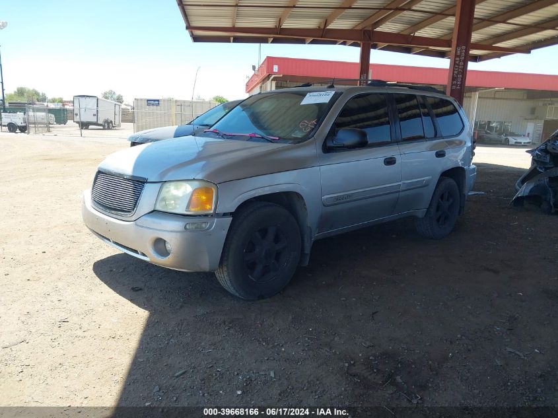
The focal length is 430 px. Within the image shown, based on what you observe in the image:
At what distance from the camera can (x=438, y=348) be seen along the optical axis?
3047mm

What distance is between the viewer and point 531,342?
3160 millimetres

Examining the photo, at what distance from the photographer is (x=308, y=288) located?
3.99 metres

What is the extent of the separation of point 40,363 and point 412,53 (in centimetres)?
1646

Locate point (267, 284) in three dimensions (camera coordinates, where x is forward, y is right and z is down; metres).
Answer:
(3.67, -0.10, 0.66)

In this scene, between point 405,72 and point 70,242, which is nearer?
point 70,242

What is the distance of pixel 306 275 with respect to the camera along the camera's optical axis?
4289mm

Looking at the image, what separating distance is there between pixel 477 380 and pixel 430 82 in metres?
32.0

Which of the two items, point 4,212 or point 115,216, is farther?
point 4,212

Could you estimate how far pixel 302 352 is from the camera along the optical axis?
296cm

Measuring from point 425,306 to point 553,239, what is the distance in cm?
323

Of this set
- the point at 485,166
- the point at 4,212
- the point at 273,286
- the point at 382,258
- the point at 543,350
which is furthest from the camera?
the point at 485,166

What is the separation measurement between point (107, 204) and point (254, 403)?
2.19 m

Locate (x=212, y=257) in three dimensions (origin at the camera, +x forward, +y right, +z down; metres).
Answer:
(3.29, -0.51, 0.37)

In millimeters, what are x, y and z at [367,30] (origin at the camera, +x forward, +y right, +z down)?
(13734, 2858, -5780)

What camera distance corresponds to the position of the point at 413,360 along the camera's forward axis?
2889 mm

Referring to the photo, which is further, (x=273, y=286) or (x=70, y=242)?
(x=70, y=242)

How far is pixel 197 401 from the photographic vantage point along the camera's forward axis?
2.46 meters

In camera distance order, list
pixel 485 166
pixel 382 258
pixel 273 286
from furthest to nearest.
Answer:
1. pixel 485 166
2. pixel 382 258
3. pixel 273 286

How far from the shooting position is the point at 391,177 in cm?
456

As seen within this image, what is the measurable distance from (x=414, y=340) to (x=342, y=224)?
1435 mm

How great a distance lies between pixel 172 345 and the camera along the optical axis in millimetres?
3016

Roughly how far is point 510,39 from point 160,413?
1530cm
